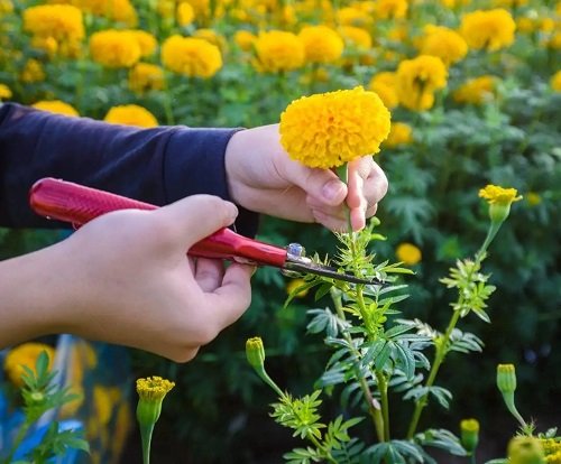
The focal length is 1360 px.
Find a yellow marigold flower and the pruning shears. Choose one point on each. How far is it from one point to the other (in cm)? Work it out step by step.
Yellow marigold flower: at (333, 127), depth ~ 74.3 cm
Pruning shears: at (214, 244), depth ~ 77.8 cm
Offset in the image plane ~ 9.3 cm
Depth offset = 77.8 - 74.3 = 3.5 cm
Straight-line distance = sqrt(offset in the image plane**2 + depth offset**2) = sqrt(9.3**2 + 3.5**2) = 9.9 cm
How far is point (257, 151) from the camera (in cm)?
90.1
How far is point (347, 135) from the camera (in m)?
0.746
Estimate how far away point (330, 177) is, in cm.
80.4
